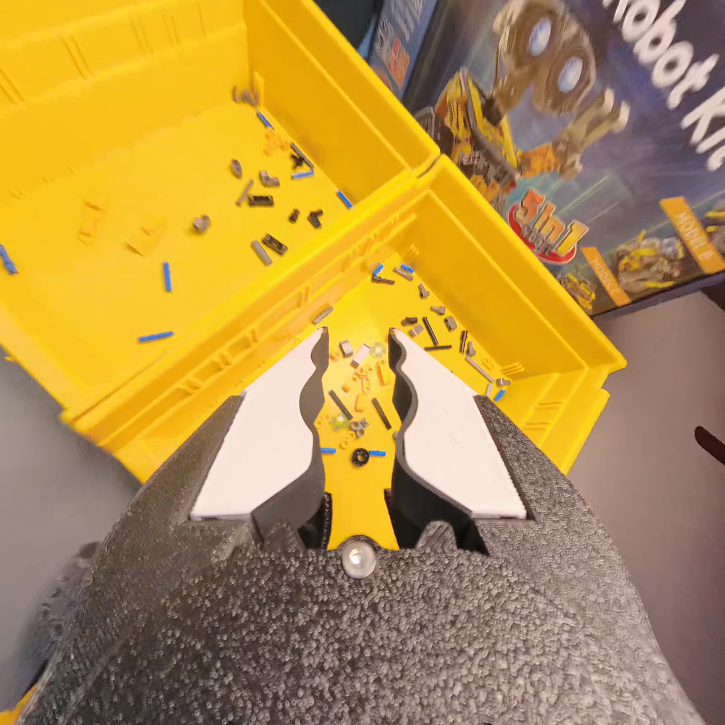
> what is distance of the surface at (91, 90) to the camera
Approximately 8.6 in
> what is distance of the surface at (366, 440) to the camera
Approximately 10.4 in
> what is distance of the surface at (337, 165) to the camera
Approximately 11.5 in
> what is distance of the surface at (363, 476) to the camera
Approximately 10.2 in
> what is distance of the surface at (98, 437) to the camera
Approximately 5.8 in
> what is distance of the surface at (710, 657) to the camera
Approximately 10.1 in
